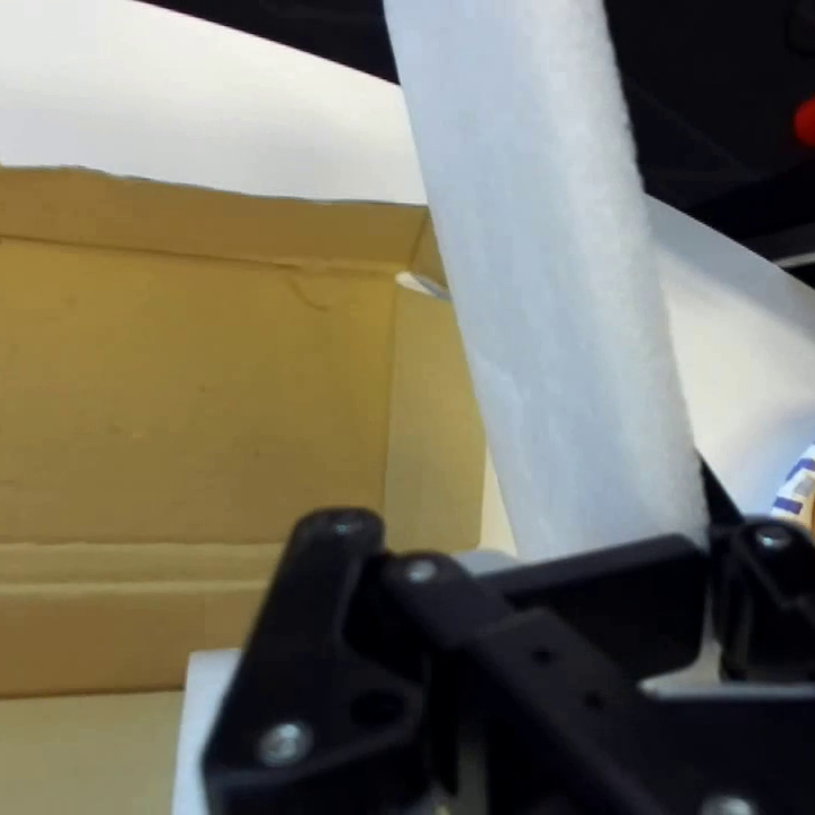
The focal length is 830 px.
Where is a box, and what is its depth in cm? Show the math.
Position in the image: (122, 366)
Edge pixels: (136, 180), (136, 689)
Size in the image = 689 - 180 = 509 px
Real size: about 18.9 cm
Distance = focal length * real size / size in the image = 830 * 18.9 / 509 = 30.8 cm
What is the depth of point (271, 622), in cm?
10.5
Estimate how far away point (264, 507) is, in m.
0.320
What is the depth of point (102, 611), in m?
0.308
